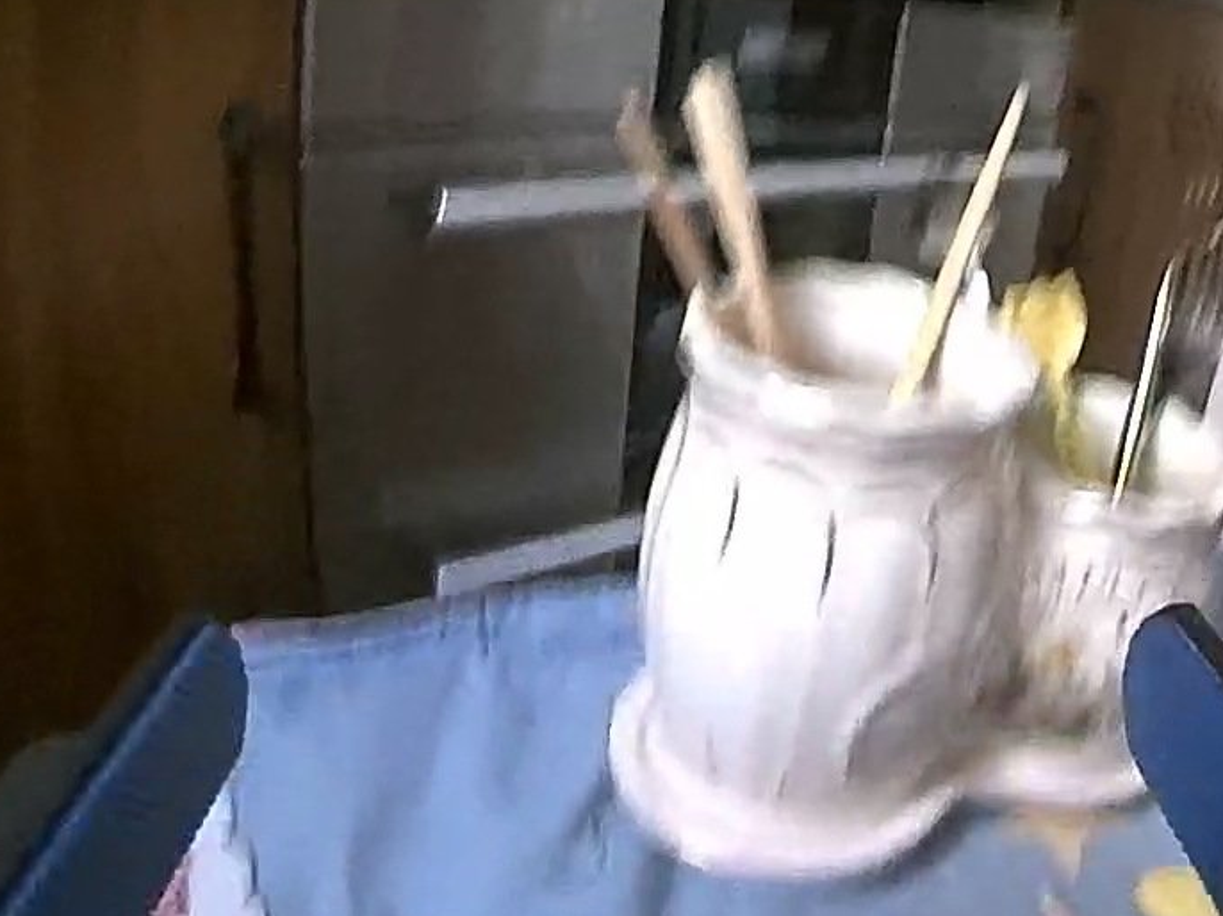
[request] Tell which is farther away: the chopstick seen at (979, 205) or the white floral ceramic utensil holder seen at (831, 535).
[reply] It's the chopstick.
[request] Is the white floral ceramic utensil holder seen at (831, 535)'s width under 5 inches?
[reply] Yes.
